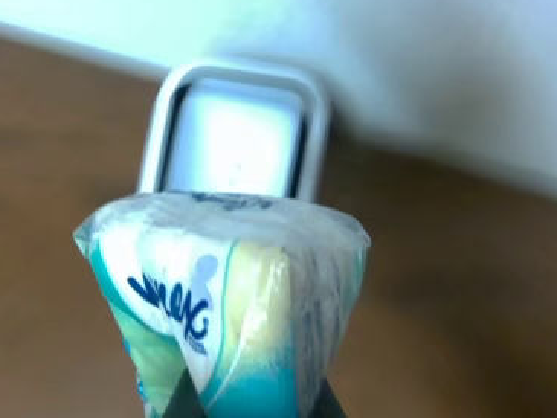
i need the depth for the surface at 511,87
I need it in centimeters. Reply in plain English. Around 32.9 cm.
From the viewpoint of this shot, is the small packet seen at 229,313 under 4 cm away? no
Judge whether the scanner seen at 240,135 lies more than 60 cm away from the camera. no
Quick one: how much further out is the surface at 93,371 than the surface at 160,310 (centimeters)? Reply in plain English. 19.8 cm behind.
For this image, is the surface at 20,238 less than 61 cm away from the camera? yes
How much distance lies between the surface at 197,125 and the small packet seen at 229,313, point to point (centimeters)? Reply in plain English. Estimated: 18.7 cm.
